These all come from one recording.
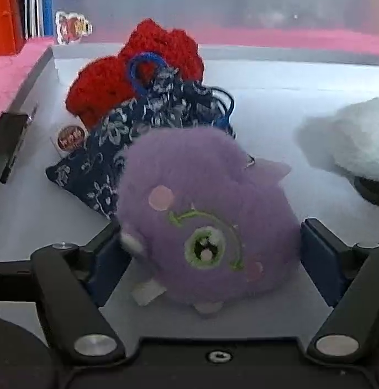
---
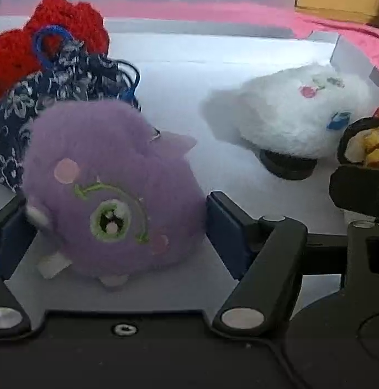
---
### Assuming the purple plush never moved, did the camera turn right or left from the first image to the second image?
Right.

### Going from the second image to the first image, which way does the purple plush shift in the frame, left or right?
Right.

